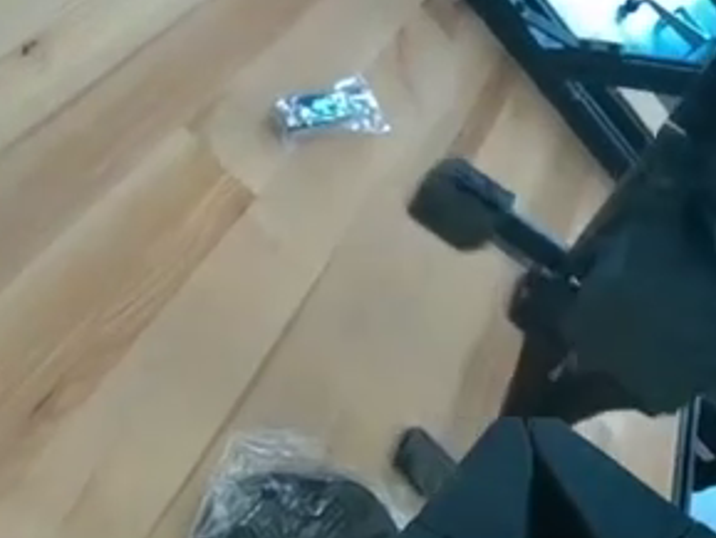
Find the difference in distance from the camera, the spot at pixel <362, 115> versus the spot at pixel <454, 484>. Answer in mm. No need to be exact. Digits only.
360
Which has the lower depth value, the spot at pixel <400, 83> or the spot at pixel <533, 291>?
spot at pixel <533, 291>
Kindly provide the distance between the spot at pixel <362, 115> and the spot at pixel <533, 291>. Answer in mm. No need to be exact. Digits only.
178
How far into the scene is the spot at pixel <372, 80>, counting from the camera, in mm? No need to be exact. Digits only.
470
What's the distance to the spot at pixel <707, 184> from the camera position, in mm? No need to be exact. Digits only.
261
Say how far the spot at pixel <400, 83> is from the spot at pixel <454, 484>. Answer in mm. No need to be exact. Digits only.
426
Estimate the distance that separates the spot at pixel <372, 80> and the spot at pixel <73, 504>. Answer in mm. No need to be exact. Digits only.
292
